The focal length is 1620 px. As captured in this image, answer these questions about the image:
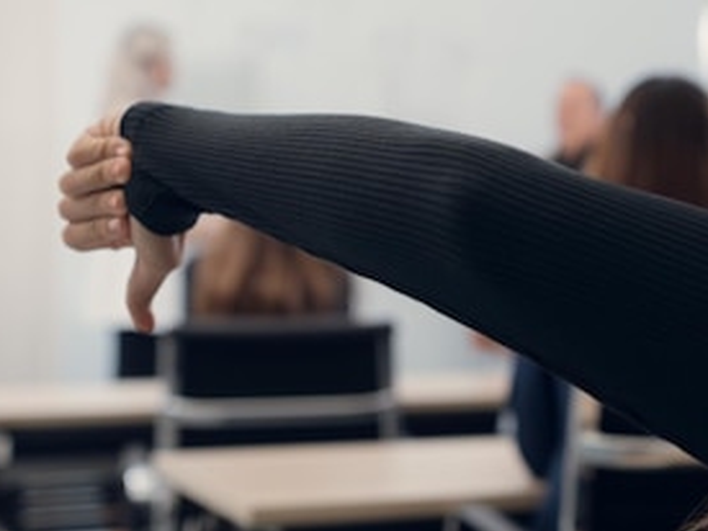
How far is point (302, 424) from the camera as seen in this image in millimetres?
3502

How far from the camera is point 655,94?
2.63m

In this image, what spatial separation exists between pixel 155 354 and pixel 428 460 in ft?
6.27

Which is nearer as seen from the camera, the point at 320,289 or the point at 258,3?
the point at 320,289

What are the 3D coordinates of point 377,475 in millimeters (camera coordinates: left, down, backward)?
(-40, 352, -2734)

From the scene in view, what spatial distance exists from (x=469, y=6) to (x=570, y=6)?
0.44 m

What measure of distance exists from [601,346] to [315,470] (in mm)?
2158

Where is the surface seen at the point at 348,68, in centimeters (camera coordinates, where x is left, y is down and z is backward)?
(2, -71, -585)

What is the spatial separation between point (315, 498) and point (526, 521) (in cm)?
64

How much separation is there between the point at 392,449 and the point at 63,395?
3.97 feet

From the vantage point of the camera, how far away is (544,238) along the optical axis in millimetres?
661

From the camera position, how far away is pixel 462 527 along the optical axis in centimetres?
261

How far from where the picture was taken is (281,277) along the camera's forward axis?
3785mm

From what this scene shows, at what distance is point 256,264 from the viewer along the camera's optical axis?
378 cm

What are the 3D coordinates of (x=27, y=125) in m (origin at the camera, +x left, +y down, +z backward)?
(1.08, -0.47, -5.51)

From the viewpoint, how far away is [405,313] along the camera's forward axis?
6.04m

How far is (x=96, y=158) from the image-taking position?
964 millimetres

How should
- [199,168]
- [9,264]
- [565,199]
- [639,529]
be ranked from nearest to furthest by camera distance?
[565,199] < [199,168] < [639,529] < [9,264]

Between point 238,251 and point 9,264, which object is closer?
point 238,251

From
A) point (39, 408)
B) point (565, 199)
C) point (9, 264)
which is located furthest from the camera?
point (9, 264)

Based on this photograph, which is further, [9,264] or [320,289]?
[9,264]

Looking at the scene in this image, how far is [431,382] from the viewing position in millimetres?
4170

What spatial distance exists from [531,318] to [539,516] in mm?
1992
